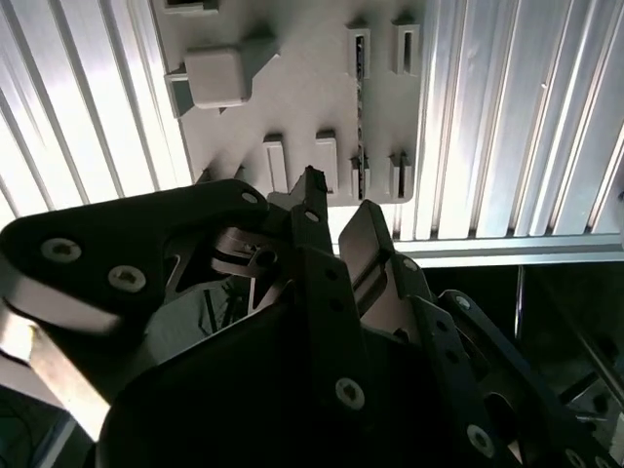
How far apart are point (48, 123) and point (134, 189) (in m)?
0.093

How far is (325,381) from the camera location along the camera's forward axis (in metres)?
0.066

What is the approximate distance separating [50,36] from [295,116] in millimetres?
210

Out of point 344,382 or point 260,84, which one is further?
point 260,84

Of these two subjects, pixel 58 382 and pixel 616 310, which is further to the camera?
pixel 616 310

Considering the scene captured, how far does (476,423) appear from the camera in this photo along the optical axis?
73 millimetres

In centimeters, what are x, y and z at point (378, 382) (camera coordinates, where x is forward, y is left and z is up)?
(7.8, -1.4, -3.1)

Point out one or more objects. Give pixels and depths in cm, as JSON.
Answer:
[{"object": "ram", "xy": [361, 128], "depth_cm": 33.4}]

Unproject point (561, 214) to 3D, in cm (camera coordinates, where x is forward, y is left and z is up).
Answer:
(38.6, -25.2, 1.7)

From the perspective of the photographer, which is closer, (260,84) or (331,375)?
(331,375)

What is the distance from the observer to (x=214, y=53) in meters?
0.186

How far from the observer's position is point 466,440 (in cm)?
6.8

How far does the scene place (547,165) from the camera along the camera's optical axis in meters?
0.360

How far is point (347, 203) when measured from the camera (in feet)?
1.250

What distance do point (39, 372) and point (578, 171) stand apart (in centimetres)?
42.8

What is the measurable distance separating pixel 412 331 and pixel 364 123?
271 millimetres

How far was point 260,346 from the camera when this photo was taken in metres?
0.076

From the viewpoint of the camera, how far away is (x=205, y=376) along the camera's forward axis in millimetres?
65
